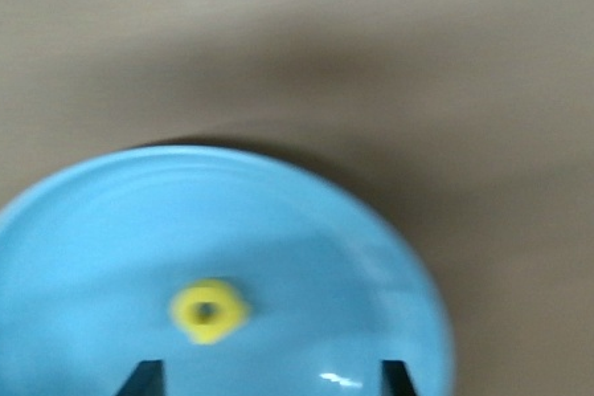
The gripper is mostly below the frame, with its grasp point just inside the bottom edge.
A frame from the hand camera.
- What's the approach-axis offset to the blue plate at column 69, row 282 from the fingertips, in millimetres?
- Roughly 46 millimetres
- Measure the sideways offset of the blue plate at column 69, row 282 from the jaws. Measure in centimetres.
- 8.6 centimetres left
